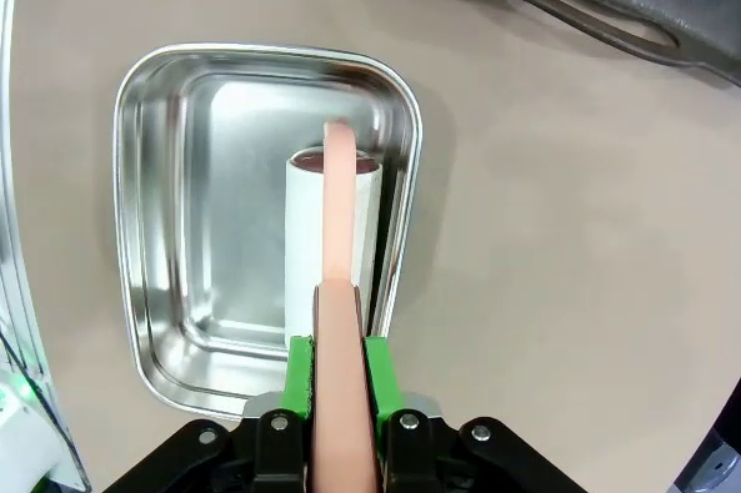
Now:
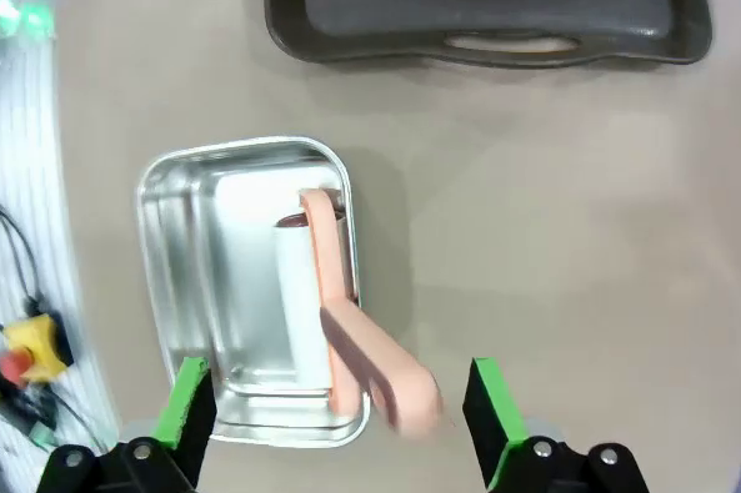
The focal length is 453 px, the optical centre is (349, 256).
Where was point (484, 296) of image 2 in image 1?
[505, 276]
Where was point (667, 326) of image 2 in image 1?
[662, 336]
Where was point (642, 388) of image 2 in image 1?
[623, 390]
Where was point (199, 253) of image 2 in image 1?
[177, 173]
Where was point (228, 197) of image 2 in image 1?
[227, 108]
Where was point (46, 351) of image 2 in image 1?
out of view
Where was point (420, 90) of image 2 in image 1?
[498, 33]
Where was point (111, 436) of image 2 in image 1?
[31, 349]
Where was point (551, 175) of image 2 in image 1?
[607, 165]
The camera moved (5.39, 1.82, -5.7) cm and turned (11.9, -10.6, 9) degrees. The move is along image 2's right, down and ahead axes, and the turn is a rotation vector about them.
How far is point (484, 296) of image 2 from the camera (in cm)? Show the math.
In image 1: (505, 276)
Lens distortion: small
Without the rotation = (505, 276) rotated by (-11.9, 10.6, -9) degrees = (621, 343)
Disparity in x = 621 - 484 = 137 px
Pixels from centre = 621 - 349 = 272 px
Depth = (focal length * move right - pixels from centre * move ahead) / disparity = (453 * 5.39 - 272 * (-5.7)) / 137 = (2441.67 - (-1550.4)) / 137 = 3992.07 / 137 = 29.1 cm
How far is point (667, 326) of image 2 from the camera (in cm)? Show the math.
In image 1: (662, 336)
Lens distortion: too large to triangulate
Estimated depth ~ 26.8 cm
